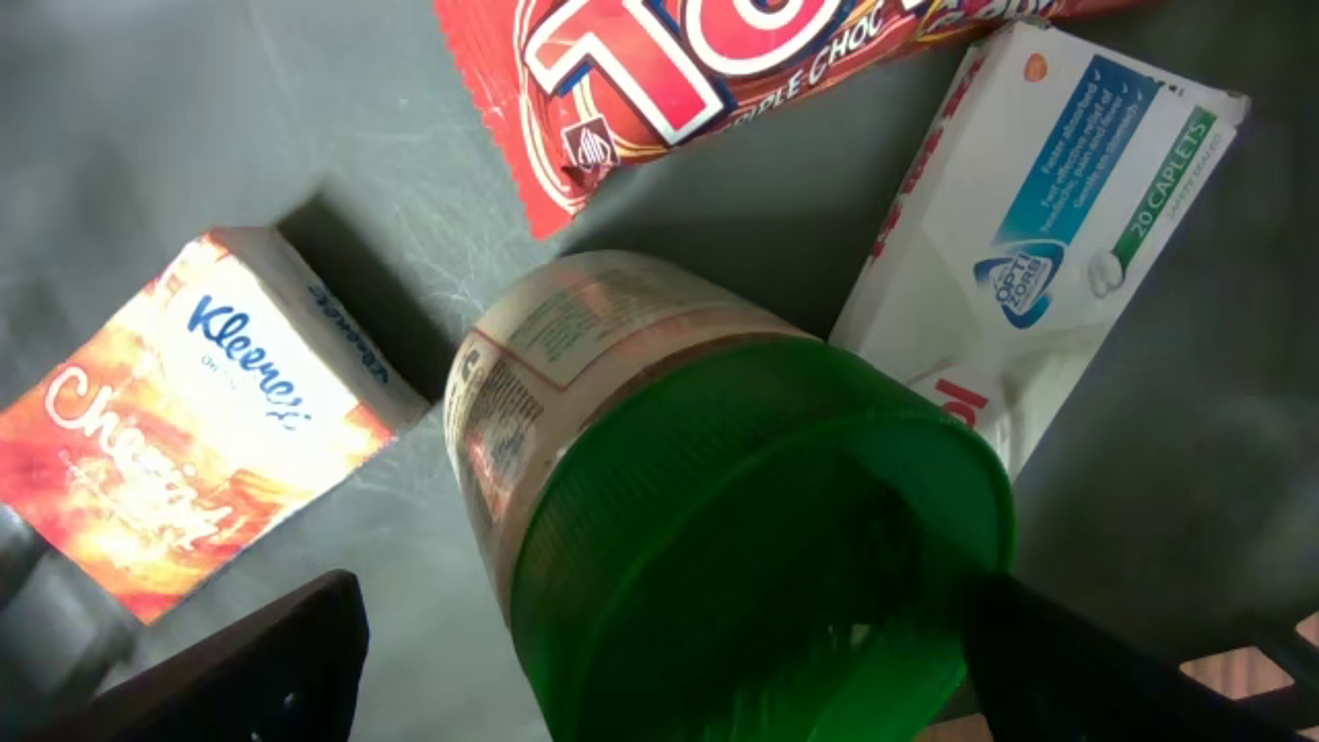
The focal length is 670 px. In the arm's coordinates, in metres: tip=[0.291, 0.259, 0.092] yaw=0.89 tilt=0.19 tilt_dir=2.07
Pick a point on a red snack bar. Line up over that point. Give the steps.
Red snack bar: pixel (606, 79)
Going straight down, the gripper lands at: (657, 608)
Gap right in the picture ≈ -0.006 m
Gap up in the picture ≈ 0.076 m
Picture right, in the arm's axes = (cos(yaw), sin(yaw)) = (cos(0.89), sin(0.89)) = (0.629, 0.777)
Picture up, in the arm's axes = (-sin(yaw), cos(yaw)) = (-0.777, 0.629)
Move = gap right · picture right + gap up · picture up = -0.006 · (0.629, 0.777) + 0.076 · (-0.777, 0.629) = (-0.063, 0.043) m
New position = tip + move = (0.291, 0.259) + (-0.063, 0.043) = (0.228, 0.302) m
Length of the move = √((-0.063)² + 0.043²) = 0.076 m
Lined up before the move (within 0.02 m)? 0.076 ≥ 0.02, so no
